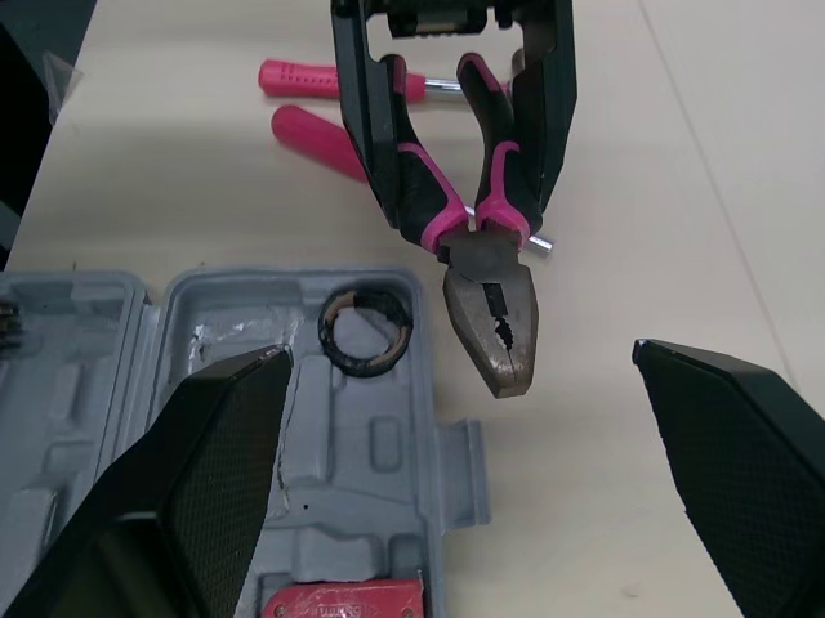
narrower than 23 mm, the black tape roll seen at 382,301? no
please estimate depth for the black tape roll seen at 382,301 approx. 24.4 cm
